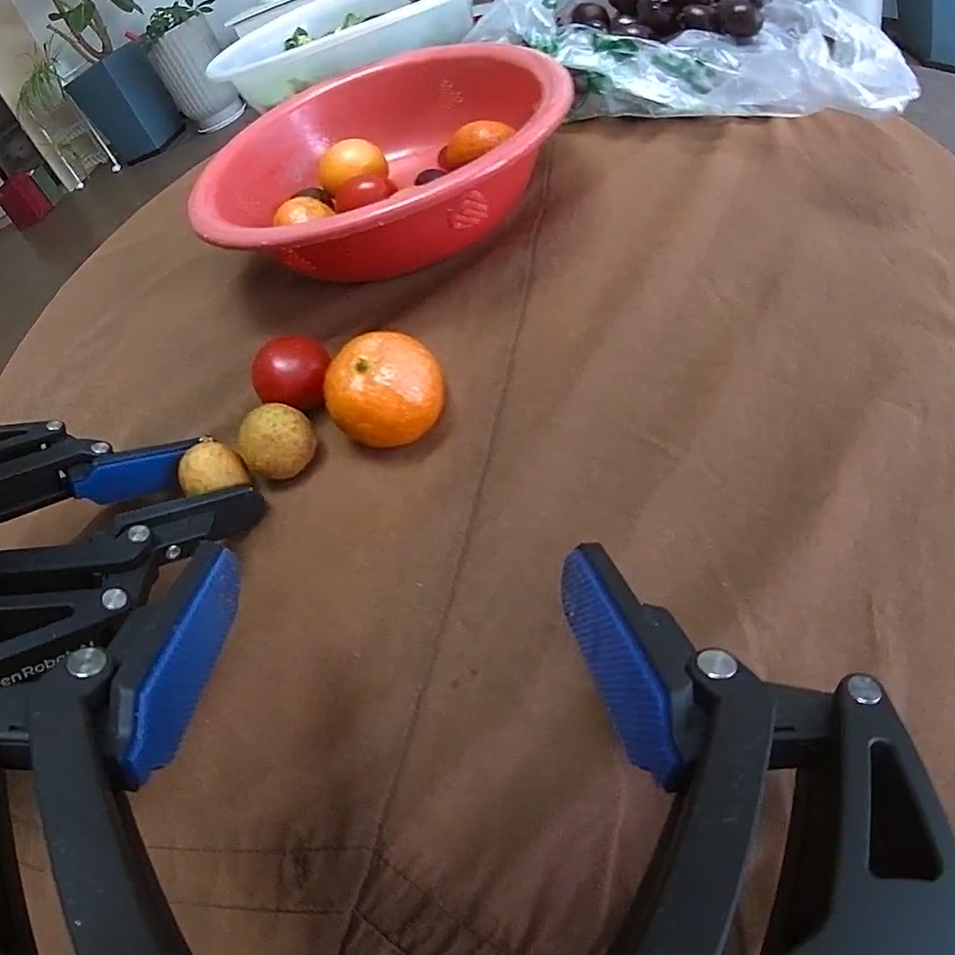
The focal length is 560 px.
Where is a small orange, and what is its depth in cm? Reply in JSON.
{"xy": [382, 385], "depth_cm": 17.5}
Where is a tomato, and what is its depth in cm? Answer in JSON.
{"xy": [351, 192], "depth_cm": 26.2}
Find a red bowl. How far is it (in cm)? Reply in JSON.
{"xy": [407, 106], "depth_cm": 30.8}
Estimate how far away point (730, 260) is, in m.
0.19
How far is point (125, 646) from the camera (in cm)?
7.8
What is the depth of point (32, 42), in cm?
197.0
